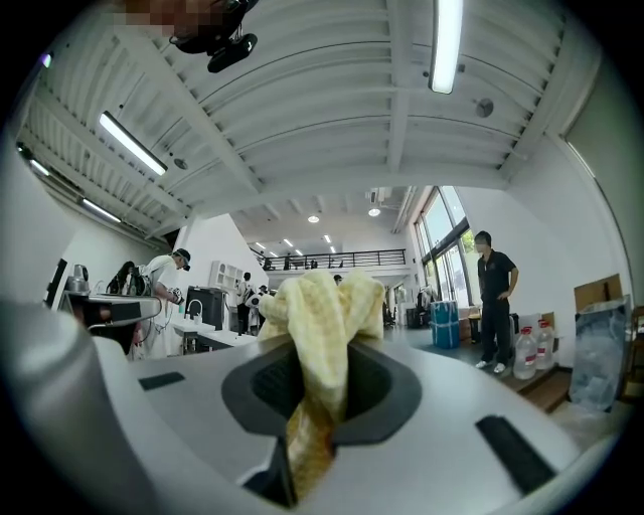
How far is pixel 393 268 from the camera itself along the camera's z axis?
256.11 inches

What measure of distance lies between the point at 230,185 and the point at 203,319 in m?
2.302

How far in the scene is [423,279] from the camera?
18.130ft

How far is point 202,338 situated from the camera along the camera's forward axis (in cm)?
127.1

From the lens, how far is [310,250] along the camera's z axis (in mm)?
7484

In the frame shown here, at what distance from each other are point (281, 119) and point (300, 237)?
6.175 m

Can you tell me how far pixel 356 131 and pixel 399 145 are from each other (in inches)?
19.61

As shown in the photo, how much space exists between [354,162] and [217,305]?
10.462ft

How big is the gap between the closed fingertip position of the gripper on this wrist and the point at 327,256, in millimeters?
7275

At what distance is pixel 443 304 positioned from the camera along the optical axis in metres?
2.438

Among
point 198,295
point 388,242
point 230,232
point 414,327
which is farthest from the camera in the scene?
point 388,242

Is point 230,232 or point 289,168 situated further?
point 230,232

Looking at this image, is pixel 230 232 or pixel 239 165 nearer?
pixel 239 165

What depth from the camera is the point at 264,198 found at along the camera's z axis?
2.119 metres

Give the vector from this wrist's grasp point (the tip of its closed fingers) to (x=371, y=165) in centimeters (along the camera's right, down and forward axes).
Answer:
(62.3, -128.0, 168.8)

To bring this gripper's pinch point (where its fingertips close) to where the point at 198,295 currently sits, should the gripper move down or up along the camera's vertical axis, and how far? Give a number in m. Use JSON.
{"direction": "down", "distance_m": 0.612}

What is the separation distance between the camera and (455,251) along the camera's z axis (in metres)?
3.599

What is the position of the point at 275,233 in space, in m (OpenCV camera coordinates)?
(-2.612, -1.232, 7.619)

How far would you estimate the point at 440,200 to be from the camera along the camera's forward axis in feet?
13.394

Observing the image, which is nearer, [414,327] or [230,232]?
[230,232]

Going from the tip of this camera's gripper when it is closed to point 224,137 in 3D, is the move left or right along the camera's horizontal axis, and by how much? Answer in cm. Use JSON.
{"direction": "left", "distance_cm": 118.2}

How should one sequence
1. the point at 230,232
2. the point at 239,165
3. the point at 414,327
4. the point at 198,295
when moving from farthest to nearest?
the point at 414,327
the point at 230,232
the point at 198,295
the point at 239,165

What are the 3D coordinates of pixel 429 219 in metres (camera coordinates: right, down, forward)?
(3.962, -1.446, 5.063)

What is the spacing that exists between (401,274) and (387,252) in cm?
116.0

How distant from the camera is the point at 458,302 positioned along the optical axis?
3381 mm

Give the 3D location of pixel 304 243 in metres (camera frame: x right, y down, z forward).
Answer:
(-1.040, -0.673, 7.419)

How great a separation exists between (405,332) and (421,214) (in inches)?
180.39
